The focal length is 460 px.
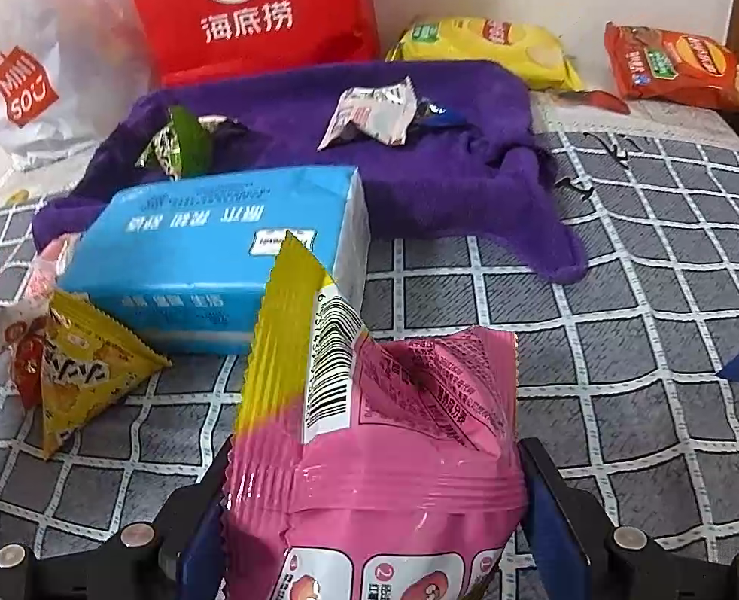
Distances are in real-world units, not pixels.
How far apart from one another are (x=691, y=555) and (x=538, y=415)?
0.092m

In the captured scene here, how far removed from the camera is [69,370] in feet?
0.619

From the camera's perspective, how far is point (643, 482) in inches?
6.13

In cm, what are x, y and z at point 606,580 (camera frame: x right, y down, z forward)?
(4.0, 4.7, 6.1)

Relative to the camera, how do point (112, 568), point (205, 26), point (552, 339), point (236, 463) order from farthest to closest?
point (205, 26)
point (552, 339)
point (236, 463)
point (112, 568)

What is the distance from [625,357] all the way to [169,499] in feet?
0.651

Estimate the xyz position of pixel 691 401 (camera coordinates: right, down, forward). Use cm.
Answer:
(14.9, 4.5, 17.4)

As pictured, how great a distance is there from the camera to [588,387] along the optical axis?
191 millimetres

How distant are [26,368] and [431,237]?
0.243 meters

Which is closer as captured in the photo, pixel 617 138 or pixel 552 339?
pixel 552 339

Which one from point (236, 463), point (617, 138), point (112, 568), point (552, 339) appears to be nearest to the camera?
point (112, 568)

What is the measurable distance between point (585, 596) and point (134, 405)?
22.0cm

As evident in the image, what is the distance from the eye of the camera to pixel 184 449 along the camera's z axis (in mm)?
194

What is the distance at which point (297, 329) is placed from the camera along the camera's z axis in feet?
0.341

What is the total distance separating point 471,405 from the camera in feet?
0.325

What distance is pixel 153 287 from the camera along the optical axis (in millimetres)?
191

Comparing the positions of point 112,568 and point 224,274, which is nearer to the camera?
point 112,568

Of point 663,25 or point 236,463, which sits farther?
point 663,25

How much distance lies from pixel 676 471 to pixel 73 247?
37.3 cm

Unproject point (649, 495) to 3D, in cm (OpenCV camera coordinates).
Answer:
(11.3, 7.8, 15.0)

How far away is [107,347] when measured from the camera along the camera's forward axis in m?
0.201

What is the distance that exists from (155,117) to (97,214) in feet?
0.545

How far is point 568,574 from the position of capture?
0.222 ft
